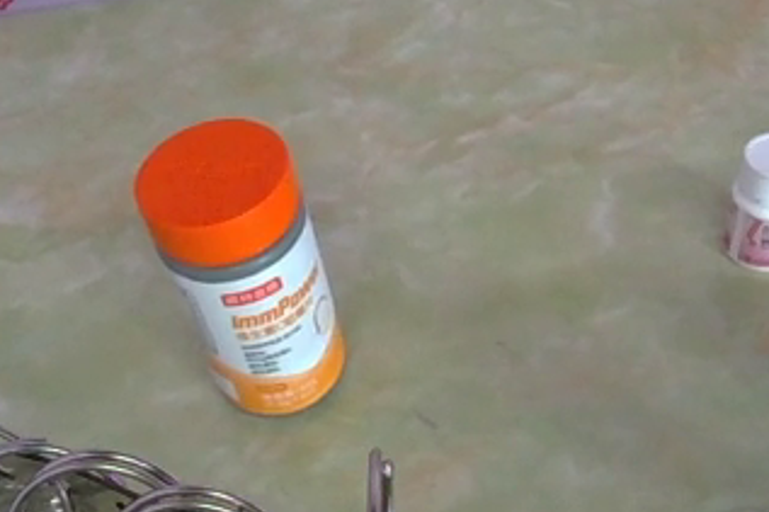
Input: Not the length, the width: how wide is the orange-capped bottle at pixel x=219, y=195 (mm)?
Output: 46 mm
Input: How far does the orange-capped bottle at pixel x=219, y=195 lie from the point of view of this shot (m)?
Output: 0.297 m
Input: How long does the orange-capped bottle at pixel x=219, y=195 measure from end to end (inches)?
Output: 4.4 in
